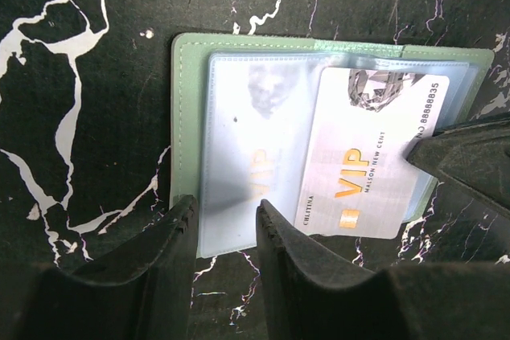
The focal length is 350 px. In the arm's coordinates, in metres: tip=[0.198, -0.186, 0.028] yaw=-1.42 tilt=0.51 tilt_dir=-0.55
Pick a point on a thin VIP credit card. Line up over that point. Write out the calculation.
Thin VIP credit card: at (378, 105)
Where the gripper would land: (219, 195)
Offset right in the picture ≈ 0.068 m
Offset up in the picture ≈ 0.038 m
Picture right, in the arm's axes = (cos(yaw), sin(yaw)) = (cos(-1.42), sin(-1.42)) = (0.150, -0.989)
Picture up, in the arm's axes = (-sin(yaw), cos(yaw)) = (0.989, 0.150)
Move = offset right * picture right + offset up * picture up = 0.068 * (0.150, -0.989) + 0.038 * (0.989, 0.150) = (0.048, -0.062) m
Target = tip + move = (0.198, -0.186) + (0.048, -0.062) = (0.246, -0.248) m
Distance to move = sqrt(0.048^2 + (-0.062)^2) = 0.078 m
Lined up before moving (within 0.02 m)? 0.078 >= 0.02, so no
